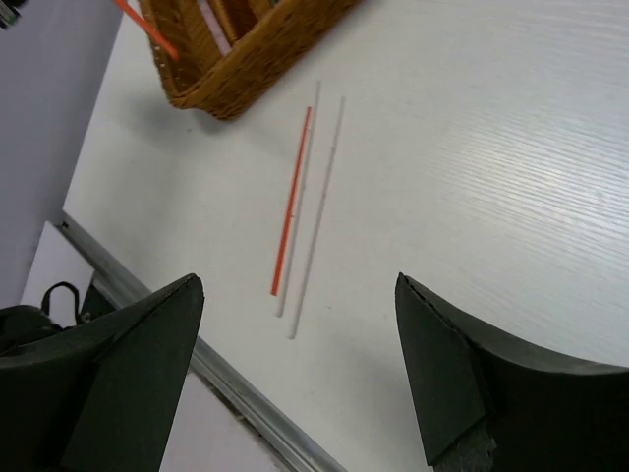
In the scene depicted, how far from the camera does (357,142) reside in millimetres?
349

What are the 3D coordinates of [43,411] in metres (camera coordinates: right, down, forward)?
(-0.044, 0.028, 0.062)

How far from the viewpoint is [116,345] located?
3.34 inches

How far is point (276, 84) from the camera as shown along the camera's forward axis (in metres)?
0.408

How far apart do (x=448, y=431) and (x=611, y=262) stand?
0.219 meters

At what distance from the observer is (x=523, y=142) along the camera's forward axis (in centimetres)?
27.5

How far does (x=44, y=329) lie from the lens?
400 millimetres

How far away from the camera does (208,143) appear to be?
45.7 centimetres

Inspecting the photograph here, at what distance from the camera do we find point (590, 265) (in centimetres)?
24.7

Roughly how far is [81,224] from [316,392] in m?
0.483

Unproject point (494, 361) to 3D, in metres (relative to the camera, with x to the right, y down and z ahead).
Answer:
(0.033, 0.022, 0.071)

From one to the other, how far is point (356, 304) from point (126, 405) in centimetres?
25.9

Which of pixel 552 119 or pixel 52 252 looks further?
pixel 52 252

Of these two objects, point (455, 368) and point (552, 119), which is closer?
point (455, 368)

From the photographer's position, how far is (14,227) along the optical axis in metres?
0.634

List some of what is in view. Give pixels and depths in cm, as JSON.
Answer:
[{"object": "white chopstick", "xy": [302, 186], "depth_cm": 37.8}]

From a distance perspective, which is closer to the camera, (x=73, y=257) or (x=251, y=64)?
(x=251, y=64)

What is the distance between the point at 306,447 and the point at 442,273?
0.205m
